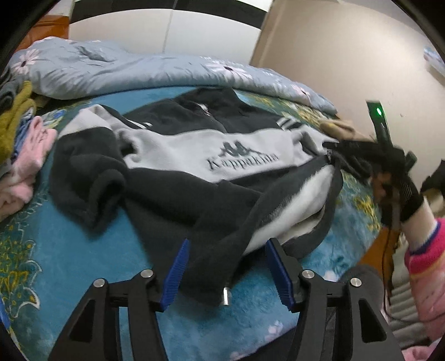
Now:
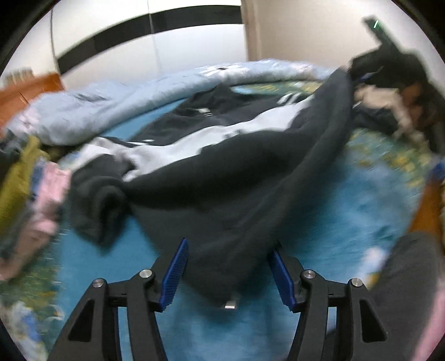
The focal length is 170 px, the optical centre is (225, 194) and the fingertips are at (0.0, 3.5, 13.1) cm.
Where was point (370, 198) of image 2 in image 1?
[336, 231]
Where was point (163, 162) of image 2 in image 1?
[165, 154]
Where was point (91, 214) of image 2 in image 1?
[88, 196]
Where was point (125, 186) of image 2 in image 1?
[128, 174]
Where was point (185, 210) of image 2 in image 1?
[181, 212]
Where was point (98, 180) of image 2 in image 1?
[101, 160]
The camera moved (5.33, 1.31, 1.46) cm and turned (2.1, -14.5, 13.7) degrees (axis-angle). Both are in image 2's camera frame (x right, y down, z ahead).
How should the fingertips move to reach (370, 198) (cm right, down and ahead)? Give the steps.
Match in image 1: (336, 231)
Lens distortion: too large to triangulate
Depth ≈ 17.0 cm
Right of the camera ≈ 20.0 cm
Down from the camera ≈ 0.6 cm
Offset = (right, down, depth) - fingertips = (20.0, 0.6, 17.0) - (0.0, 3.5, 13.1) = (20.0, -2.9, 3.9) cm
Would closing now pinch that exact spot? no
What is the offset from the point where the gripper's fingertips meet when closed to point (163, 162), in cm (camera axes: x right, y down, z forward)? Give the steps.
Match in image 1: (165, 154)
Lens distortion: small
With the camera's turn undone = (165, 154) rotated by (-2.1, 14.5, -13.7) degrees = (204, 172)
Disparity in x = 204 - 163 = 41 px
Pixels from centre = 204 - 225 = -21 px
Depth = (focal length * move right - pixels from centre * move ahead) / disparity = (170 * 5.33 - (-21) * 1.46) / 41 = (906.1 - (-30.66)) / 41 = 936.76 / 41 = 22.8 cm
Right of the camera ≈ -8.8 cm
Down from the camera ≈ -4.6 cm
Offset = (right, down, depth) - fingertips = (-8.8, -4.6, 22.8) - (0.0, 3.5, 13.1) = (-8.8, -8.1, 9.7) cm
Would closing now pinch that exact spot? no
